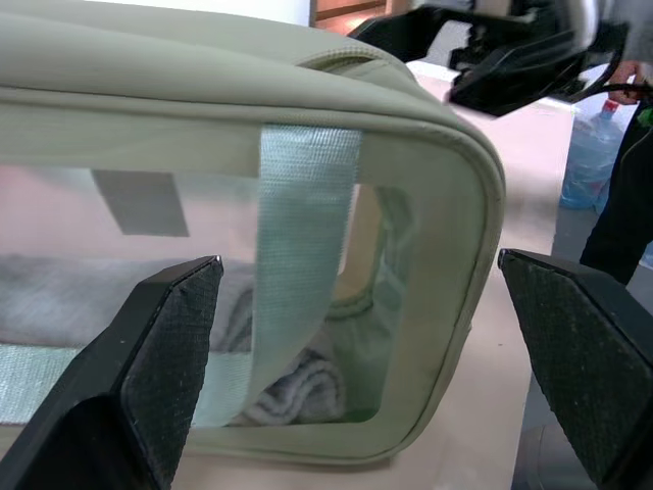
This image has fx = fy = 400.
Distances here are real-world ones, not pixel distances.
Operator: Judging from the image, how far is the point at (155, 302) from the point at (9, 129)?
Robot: approx. 6.4cm
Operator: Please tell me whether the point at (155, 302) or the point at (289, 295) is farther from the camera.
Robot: the point at (289, 295)
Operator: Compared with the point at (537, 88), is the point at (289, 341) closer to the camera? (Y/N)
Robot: Y
